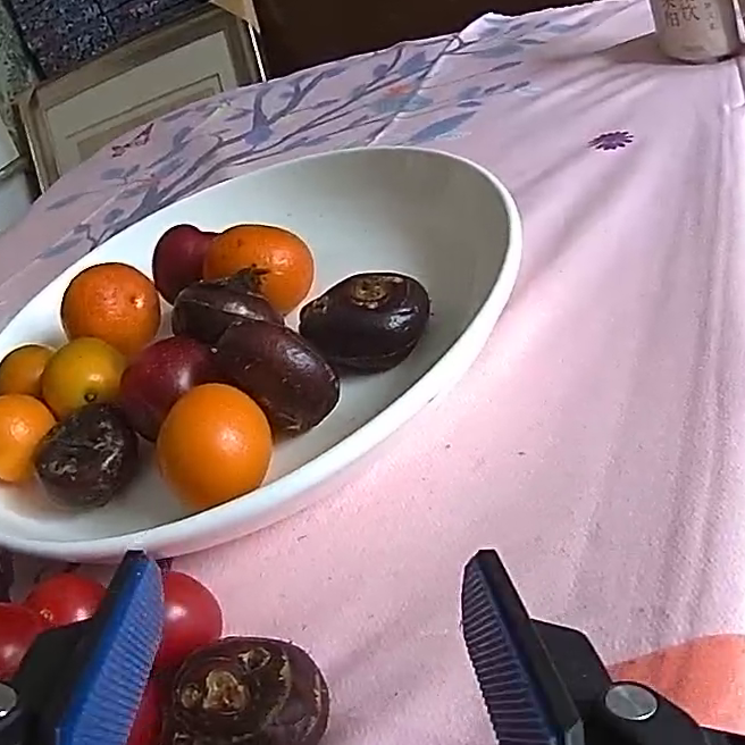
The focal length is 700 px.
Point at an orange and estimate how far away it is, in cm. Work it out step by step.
Location: (211, 438)
Edge pixels: (158, 465), (267, 421)
Span in the image = sqrt((267 - 158)^2 + (465 - 421)^2) = 118 px
True span: about 3.5 cm
Depth = focal length * true span / span in the image = 700 * 3.5 / 118 = 20.8 cm
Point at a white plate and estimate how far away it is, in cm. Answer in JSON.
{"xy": [426, 212], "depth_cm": 30.2}
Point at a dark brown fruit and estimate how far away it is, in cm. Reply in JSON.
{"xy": [250, 700], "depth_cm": 14.4}
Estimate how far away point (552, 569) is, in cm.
16.5
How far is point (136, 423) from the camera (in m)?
0.242
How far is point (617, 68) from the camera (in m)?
0.435
